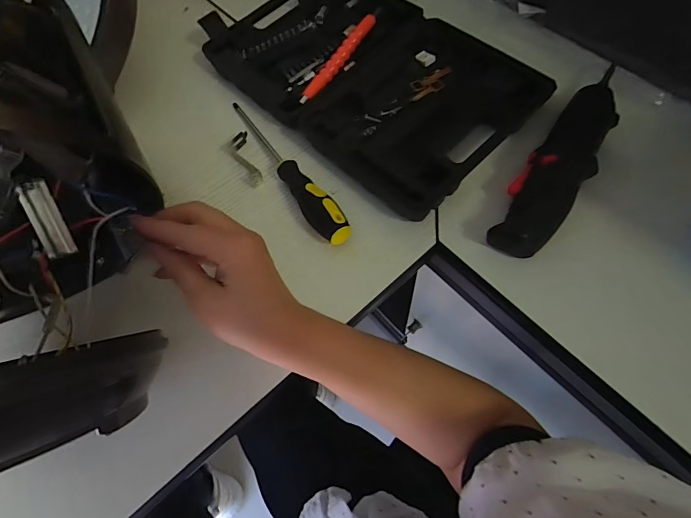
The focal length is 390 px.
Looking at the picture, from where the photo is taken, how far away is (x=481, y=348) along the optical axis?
54.7cm

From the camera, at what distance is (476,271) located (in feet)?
1.131

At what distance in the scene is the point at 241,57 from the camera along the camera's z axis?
46.1cm

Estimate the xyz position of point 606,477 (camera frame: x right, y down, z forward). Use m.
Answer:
(0.163, 0.136, 0.244)

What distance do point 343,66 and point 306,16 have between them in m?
0.109

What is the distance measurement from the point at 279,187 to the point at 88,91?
0.183 meters

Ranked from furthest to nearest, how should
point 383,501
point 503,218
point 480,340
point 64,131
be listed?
point 480,340
point 383,501
point 503,218
point 64,131

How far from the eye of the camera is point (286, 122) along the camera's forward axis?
43.0 centimetres

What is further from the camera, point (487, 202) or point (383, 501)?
point (383, 501)

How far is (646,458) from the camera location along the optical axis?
15.23 inches

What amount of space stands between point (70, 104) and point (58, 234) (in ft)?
0.292

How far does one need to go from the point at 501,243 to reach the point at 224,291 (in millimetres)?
236

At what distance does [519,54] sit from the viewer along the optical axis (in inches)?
18.96

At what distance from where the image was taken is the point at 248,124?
43.5 cm

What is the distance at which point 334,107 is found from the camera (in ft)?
1.337

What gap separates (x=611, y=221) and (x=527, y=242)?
148 mm

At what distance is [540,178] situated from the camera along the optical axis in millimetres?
340

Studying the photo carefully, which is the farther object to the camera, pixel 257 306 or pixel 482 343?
pixel 482 343

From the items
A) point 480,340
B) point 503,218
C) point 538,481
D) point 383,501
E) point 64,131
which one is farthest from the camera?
point 480,340

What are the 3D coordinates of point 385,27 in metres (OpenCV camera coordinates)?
(0.047, -0.270, 0.456)

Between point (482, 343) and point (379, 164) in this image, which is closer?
point (379, 164)

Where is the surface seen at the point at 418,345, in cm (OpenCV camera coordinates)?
(14.0, 16.5, 74.8)

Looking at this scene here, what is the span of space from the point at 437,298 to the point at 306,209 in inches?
10.85
